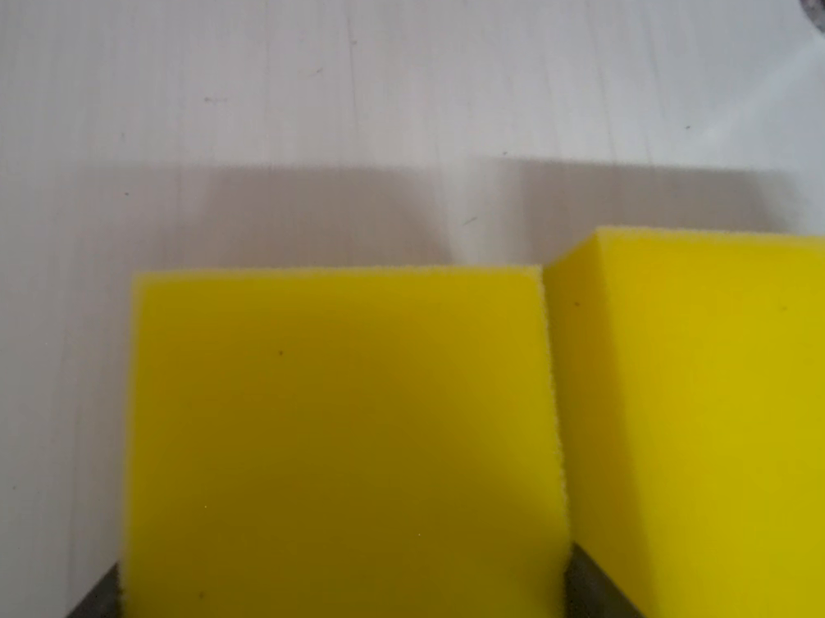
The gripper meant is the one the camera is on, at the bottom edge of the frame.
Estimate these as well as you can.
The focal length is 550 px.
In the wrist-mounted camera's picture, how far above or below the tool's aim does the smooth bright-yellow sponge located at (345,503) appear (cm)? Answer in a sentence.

From the hand camera's perspective, the smooth bright-yellow sponge located at (345,503) is offset from the gripper centerline by 2.3cm up.

